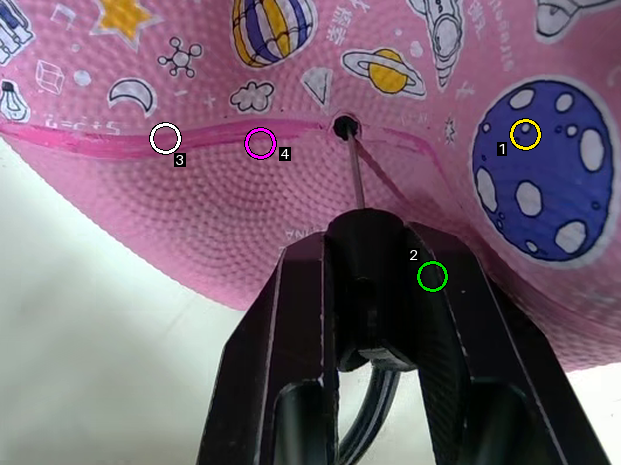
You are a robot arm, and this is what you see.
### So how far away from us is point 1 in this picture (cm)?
6.5 cm

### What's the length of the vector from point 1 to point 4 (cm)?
6.3 cm

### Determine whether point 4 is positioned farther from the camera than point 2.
Yes

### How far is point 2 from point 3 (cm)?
5.9 cm

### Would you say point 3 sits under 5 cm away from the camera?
No

